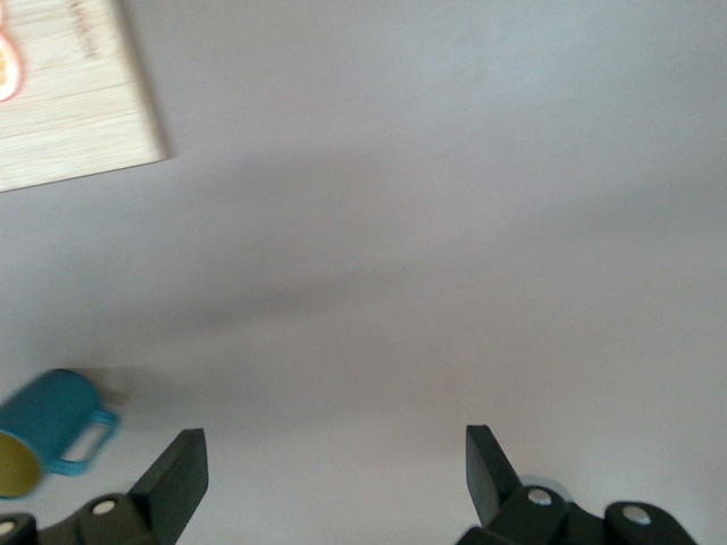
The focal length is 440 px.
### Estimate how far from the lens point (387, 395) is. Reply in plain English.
Point (387, 395) appears at a camera distance of 0.464 m.

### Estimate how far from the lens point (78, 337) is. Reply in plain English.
Point (78, 337) appears at a camera distance of 0.446 m.

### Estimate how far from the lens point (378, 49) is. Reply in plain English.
Point (378, 49) appears at a camera distance of 0.356 m.

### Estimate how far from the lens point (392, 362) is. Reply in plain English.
Point (392, 362) appears at a camera distance of 0.451 m.

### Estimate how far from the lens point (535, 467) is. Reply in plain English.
Point (535, 467) appears at a camera distance of 0.491 m.

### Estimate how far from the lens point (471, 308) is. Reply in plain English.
Point (471, 308) appears at a camera distance of 0.429 m.

